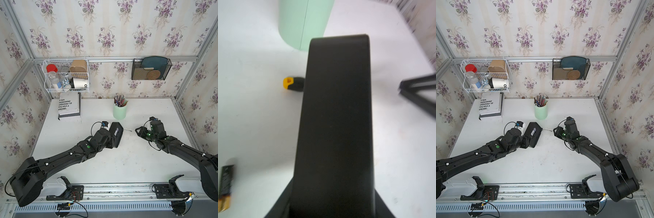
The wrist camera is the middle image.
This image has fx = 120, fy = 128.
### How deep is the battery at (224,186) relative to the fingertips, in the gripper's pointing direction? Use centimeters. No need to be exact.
about 4 centimetres

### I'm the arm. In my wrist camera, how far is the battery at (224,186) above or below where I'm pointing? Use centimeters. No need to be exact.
down by 7 centimetres

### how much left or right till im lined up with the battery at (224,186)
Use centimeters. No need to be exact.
left by 14 centimetres

